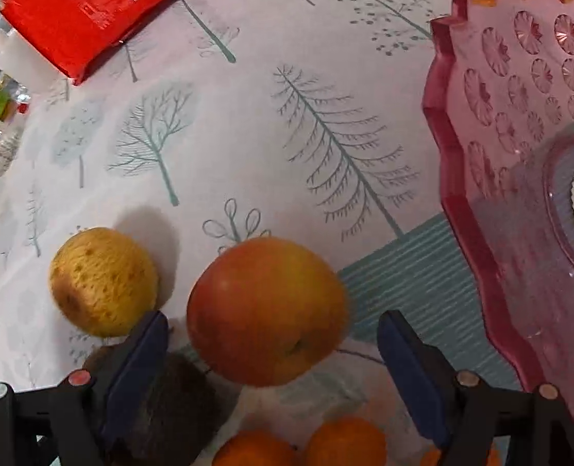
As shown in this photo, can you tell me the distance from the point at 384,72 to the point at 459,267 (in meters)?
0.136

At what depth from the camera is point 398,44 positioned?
0.192 meters

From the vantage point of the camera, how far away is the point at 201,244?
0.623 ft

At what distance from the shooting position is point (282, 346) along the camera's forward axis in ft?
0.374

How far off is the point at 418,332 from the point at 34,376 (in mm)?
321

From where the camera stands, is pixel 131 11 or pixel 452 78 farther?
pixel 131 11

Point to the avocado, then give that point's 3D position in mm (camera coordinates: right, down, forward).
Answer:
(173, 419), at (-53, 91, 126)

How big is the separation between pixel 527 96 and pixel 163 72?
0.289 m

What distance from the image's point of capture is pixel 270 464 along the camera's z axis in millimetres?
119

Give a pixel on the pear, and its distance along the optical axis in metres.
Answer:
(101, 279), 0.142 metres

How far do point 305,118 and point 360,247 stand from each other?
91mm

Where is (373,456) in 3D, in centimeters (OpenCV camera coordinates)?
(4.0, 10.1, 11.2)

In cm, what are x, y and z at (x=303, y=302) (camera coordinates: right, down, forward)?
(0.6, 2.6, 11.4)

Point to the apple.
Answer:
(266, 311)

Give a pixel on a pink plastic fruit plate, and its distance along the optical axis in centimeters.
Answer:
(493, 105), 12.9 centimeters

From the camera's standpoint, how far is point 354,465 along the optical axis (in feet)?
0.360

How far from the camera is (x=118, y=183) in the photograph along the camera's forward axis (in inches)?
8.77

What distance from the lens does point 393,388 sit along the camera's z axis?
0.143 meters

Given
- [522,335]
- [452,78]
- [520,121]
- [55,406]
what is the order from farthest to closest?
1. [520,121]
2. [452,78]
3. [522,335]
4. [55,406]

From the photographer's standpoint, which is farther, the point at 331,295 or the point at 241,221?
the point at 241,221

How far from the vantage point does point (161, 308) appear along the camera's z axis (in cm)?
18.6
